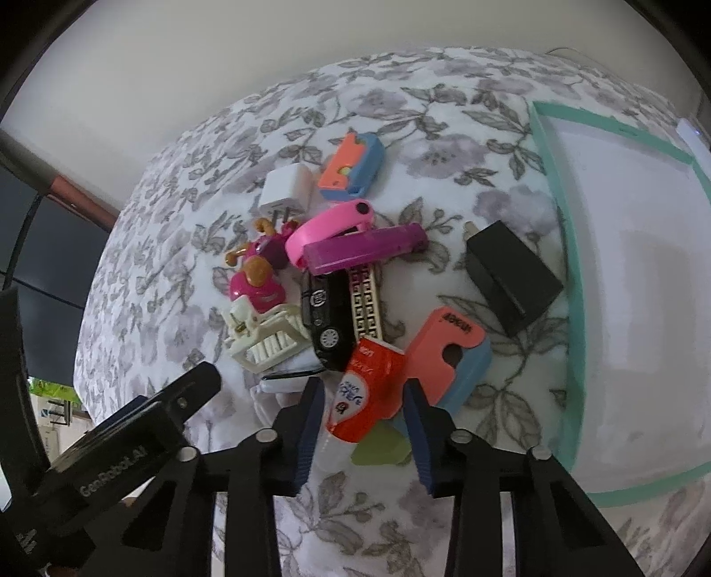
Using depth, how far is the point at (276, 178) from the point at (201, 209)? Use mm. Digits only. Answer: 151
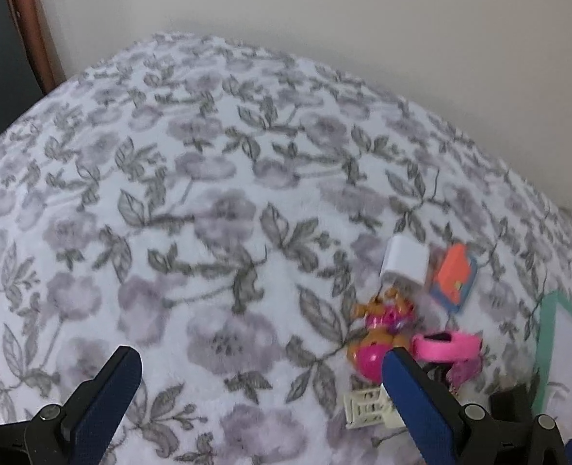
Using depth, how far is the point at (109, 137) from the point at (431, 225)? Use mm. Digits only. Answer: 421
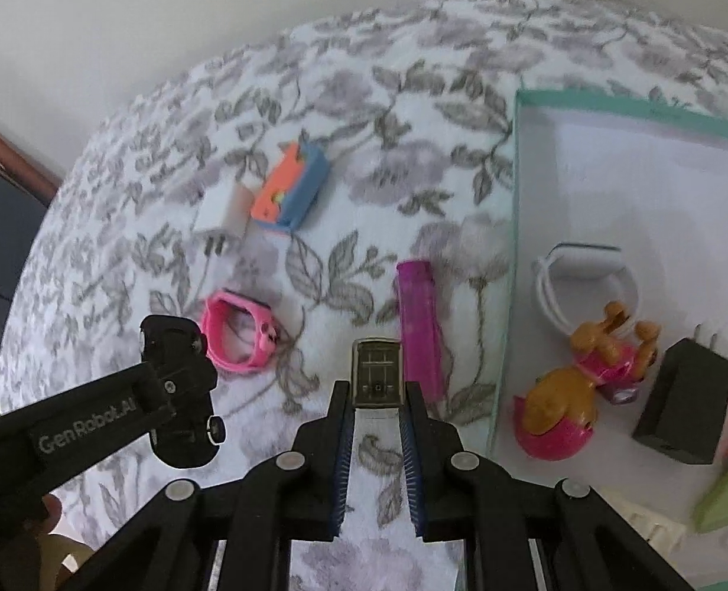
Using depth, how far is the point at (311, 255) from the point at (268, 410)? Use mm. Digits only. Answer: 106
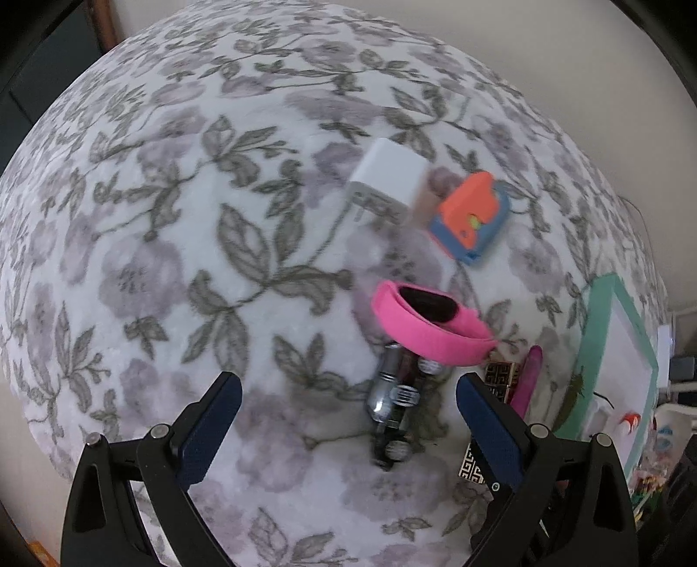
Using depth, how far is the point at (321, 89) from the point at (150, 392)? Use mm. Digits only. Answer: 264
